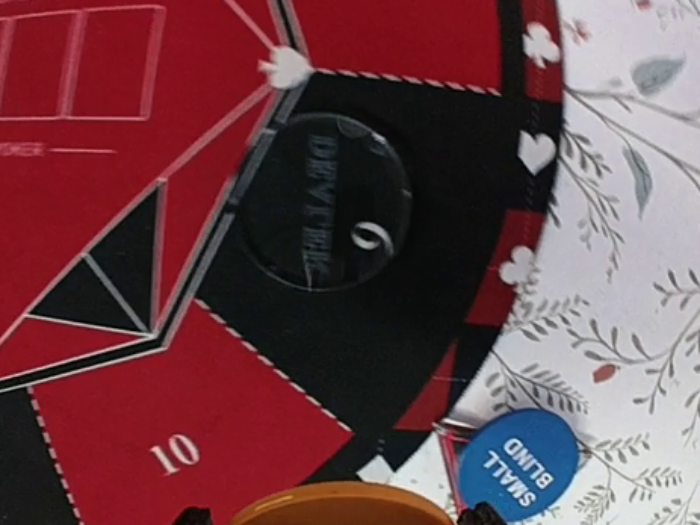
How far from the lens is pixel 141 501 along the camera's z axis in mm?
188

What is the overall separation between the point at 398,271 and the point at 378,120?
0.053 meters

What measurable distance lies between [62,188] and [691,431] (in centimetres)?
28.4

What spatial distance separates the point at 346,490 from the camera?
3.13 inches

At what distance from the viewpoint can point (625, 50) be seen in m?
0.173

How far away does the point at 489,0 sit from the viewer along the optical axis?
170 mm

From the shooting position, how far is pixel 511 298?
0.180m

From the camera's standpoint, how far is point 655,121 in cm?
17.6

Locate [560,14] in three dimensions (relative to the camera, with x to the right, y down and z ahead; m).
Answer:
(0.081, -0.095, 0.172)

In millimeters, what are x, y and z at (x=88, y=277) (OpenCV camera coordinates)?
(-100, 6, 179)

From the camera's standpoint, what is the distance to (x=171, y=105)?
0.173m

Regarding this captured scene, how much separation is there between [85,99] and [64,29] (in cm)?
3.4

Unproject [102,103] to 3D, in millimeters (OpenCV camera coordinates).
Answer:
(-93, -60, 173)

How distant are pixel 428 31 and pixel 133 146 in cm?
11.5

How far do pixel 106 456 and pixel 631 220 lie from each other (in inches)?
9.07

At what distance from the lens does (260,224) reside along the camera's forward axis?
176 mm

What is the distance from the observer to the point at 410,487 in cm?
19.0

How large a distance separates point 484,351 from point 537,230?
1.88 inches
